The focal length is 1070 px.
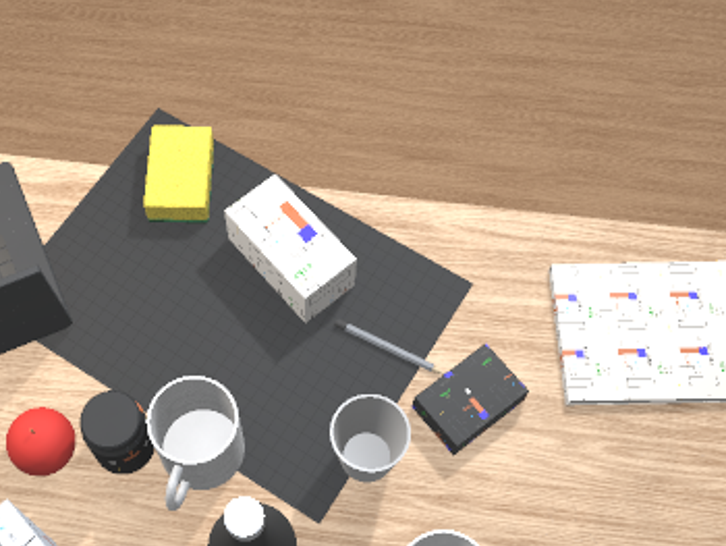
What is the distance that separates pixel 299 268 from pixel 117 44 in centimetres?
146.5

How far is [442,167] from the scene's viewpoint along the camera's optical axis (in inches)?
91.20

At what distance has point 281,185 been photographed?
1.188 meters

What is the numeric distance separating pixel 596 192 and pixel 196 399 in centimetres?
140.1

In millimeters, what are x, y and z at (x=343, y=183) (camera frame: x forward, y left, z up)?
(2290, 43, 190)

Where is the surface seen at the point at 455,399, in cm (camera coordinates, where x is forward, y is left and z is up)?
(112.7, -9.6, -13.2)

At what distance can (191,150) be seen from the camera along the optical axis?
123.7 cm

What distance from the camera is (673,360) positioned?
117.7 cm

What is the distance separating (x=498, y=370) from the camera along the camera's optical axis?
44.98 inches

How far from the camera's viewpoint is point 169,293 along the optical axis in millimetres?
1201

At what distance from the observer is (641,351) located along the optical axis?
117.9 cm

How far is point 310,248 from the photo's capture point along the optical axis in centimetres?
115.6
